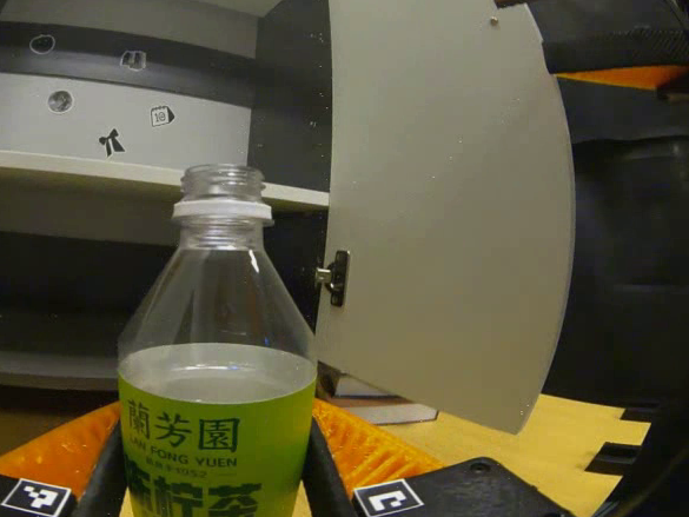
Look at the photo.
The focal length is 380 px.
### For this image, determine the depth of the spot at pixel column 88, row 26. I need it in mm.
395 millimeters

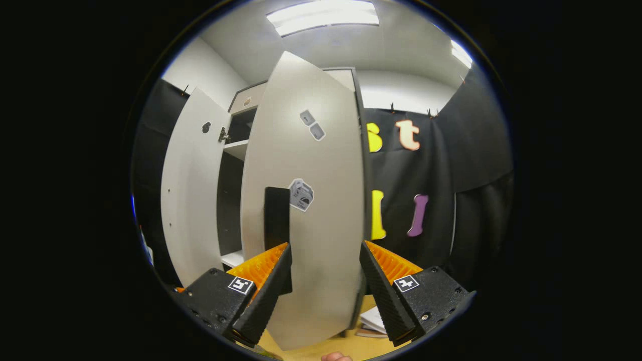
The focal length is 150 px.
### For this image, determine the depth of the spot at pixel column 373, row 144. I need it in mm.
781 millimeters

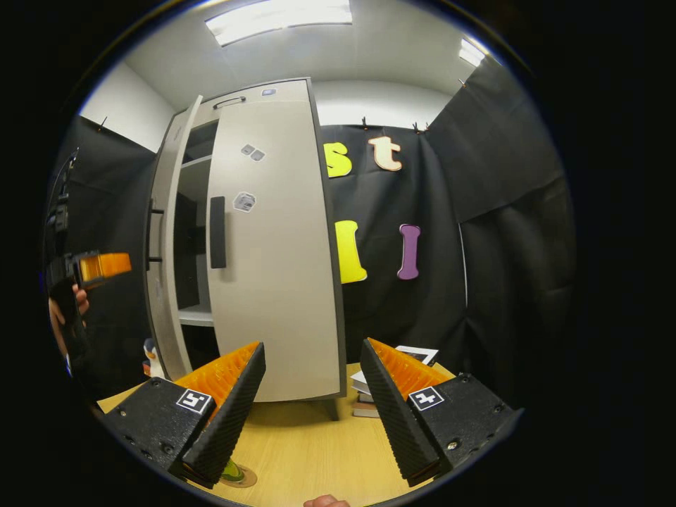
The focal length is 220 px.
### For this image, determine the depth of the spot at pixel column 217, row 181. I need it in mm.
339 millimeters

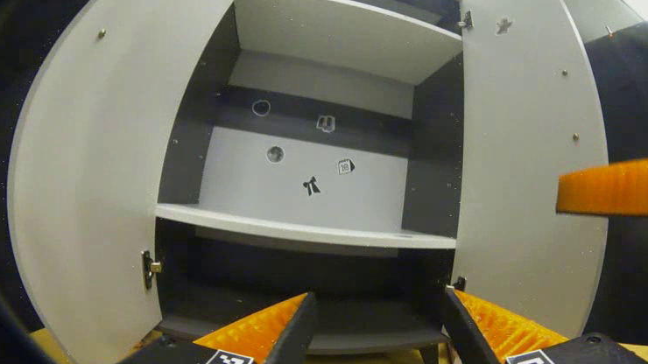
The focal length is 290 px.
### For this image, determine the depth of the spot at pixel column 317, row 87. I need it in mm.
650 millimeters

